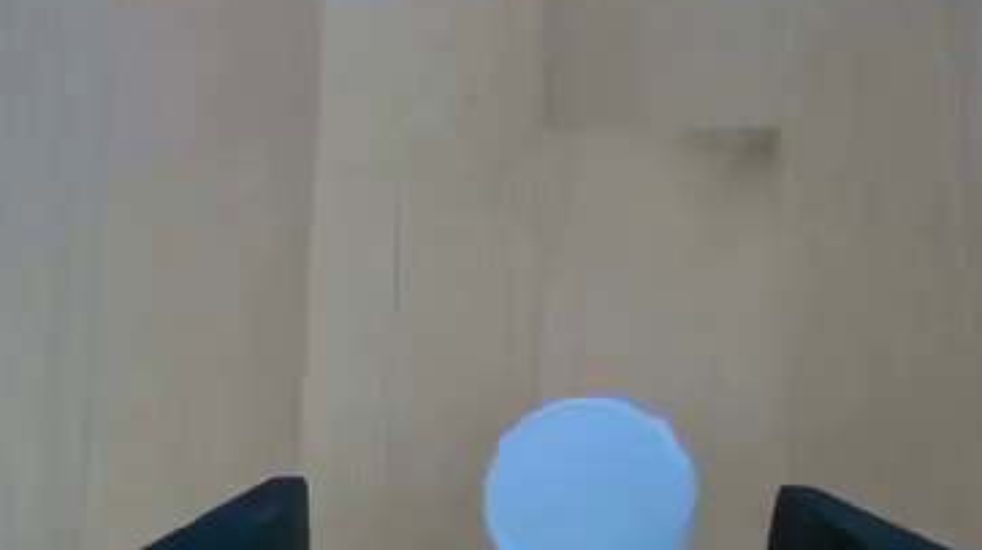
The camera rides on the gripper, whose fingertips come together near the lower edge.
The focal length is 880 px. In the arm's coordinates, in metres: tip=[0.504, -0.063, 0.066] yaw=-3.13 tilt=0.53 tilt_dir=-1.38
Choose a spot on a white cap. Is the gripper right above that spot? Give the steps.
White cap: at (592, 475)
Going straight down, the gripper lands at: (545, 526)
Offset right in the image ~ 0.006 m
Offset up in the image ~ 0.006 m
Image right, in the arm's axes = (cos(yaw), sin(yaw)) = (cos(-3.13), sin(-3.13)) = (-1.000, -0.012)
Image up, in the arm's axes = (-sin(yaw), cos(yaw)) = (0.012, -1.000)
Move = offset right * image right + offset up * image up = 0.006 * (-1.000, -0.012) + 0.006 * (0.012, -1.000) = (-0.006, -0.006) m
New position = tip + move = (0.504, -0.063) + (-0.006, -0.006) = (0.498, -0.069) m
Distance to move = sqrt((-0.006)**2 + (-0.006)**2) = 0.008 m
Lined up (within 0.02 m)? 0.008 < 0.02, so yes
